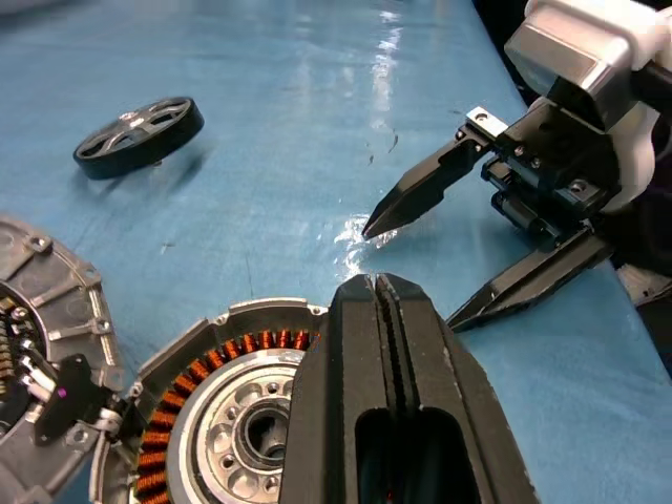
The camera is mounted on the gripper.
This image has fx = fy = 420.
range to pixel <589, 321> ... 7.0 in
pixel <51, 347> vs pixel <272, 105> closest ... Pixel <51, 347>
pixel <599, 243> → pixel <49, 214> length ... 10.4 in
